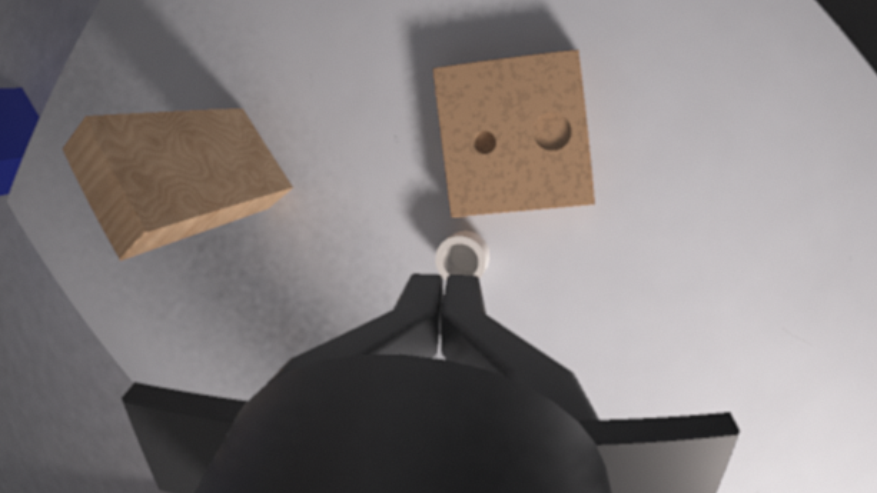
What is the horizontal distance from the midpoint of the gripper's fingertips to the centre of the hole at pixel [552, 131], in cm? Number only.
4
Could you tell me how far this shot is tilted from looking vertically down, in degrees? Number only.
20
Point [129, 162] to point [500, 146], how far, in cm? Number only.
21
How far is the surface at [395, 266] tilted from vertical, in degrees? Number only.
90
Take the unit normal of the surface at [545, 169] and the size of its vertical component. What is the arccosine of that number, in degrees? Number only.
0
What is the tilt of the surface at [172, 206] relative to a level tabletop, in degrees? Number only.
90
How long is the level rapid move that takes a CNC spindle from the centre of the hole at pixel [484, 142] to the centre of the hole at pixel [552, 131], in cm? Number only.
4
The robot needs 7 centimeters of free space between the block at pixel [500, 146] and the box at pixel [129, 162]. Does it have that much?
yes
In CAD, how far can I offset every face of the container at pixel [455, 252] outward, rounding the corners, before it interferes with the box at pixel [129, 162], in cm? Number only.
12
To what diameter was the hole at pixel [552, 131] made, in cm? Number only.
2
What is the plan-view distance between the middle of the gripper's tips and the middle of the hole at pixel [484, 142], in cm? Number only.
4
